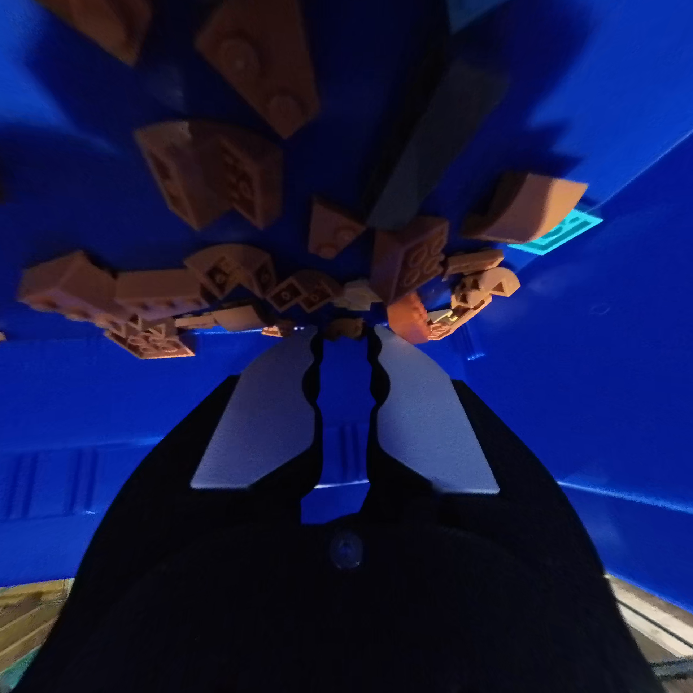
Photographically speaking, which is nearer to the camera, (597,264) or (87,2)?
(87,2)

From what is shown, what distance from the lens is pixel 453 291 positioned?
0.116 meters

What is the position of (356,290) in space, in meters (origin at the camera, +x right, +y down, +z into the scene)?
(0.003, -0.019, 0.100)

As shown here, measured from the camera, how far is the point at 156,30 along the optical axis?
1.44 inches

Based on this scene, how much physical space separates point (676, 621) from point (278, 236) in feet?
19.011

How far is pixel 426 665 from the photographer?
0.127 feet

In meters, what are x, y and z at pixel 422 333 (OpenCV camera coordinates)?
(0.031, -0.005, 0.119)

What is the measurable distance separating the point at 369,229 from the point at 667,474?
3.67 inches

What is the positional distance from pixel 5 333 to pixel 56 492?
0.069 meters

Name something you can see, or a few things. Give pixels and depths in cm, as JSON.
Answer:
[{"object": "bin", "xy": [562, 375], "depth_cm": 9.3}]

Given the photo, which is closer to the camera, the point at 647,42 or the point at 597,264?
the point at 647,42

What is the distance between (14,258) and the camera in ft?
0.250

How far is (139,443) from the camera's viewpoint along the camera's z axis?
0.422ft

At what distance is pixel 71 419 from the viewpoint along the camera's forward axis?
127mm

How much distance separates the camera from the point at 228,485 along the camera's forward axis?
0.063m

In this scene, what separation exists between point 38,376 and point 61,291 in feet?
0.279

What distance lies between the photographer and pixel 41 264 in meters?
0.079

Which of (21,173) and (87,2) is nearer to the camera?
(87,2)
